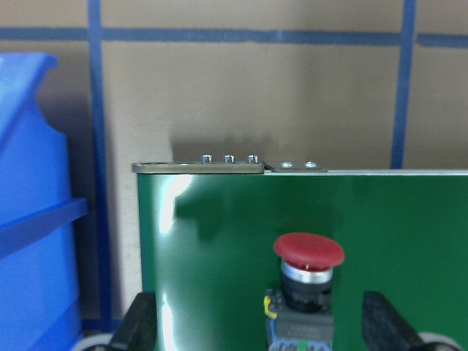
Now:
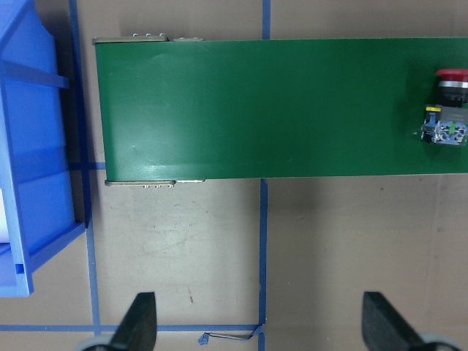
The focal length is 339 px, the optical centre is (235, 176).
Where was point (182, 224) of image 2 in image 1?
out of view
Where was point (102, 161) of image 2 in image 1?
hidden
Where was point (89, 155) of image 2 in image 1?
[114, 310]
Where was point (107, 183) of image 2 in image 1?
out of view
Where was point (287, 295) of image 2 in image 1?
out of view
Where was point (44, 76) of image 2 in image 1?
[48, 219]
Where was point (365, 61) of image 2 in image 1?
out of view
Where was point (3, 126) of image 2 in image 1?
out of view
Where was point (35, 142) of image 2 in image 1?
[28, 336]
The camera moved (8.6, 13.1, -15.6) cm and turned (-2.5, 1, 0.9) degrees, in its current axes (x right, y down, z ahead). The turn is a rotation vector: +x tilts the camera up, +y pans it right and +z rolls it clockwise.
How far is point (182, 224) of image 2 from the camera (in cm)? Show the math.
Same point in image 1: out of view, so can't triangulate
Depth ≈ 46.7 cm
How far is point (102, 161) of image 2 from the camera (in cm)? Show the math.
Same point in image 1: hidden, so can't triangulate
Depth ≈ 45.2 cm
